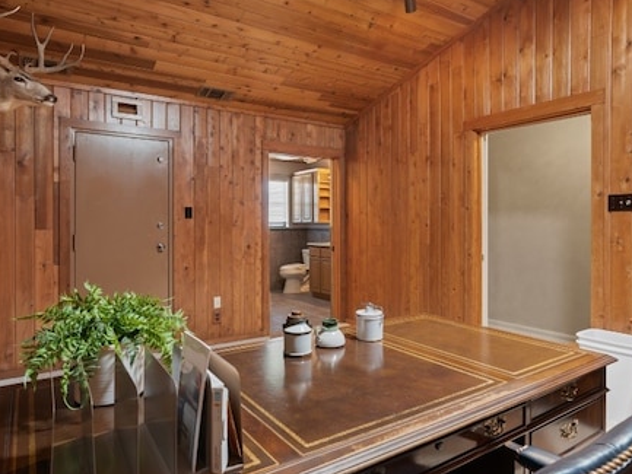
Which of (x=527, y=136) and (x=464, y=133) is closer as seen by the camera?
(x=464, y=133)

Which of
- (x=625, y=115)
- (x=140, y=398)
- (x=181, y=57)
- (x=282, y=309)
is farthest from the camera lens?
(x=282, y=309)

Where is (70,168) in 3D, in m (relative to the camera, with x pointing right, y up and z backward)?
(-2.05, 0.58, -3.80)

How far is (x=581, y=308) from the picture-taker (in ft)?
14.6

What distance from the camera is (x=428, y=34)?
13.2 ft

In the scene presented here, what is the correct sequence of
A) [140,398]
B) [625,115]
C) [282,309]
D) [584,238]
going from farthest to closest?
[282,309] > [584,238] > [625,115] > [140,398]

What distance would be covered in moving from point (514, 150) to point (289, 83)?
8.61ft

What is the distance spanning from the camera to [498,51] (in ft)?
12.6

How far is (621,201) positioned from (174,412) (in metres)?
3.31

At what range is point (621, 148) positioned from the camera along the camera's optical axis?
313 centimetres

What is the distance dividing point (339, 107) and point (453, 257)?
2.07 meters

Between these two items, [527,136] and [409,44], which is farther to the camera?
[527,136]

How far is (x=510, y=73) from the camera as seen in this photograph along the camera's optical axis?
148 inches

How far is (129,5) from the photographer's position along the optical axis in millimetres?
3137

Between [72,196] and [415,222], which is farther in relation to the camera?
[415,222]

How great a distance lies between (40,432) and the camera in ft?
3.56

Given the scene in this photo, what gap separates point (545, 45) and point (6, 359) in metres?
4.91

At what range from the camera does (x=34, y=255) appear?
3.69 m

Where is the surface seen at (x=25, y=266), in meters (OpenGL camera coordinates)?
(-2.33, -0.23, -3.66)

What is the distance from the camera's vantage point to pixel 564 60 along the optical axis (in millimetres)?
3415

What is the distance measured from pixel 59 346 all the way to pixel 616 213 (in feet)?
11.4

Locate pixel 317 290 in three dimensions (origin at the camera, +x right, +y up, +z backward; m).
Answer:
(0.03, -0.88, -7.41)

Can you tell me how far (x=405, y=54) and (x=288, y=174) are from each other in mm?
4507
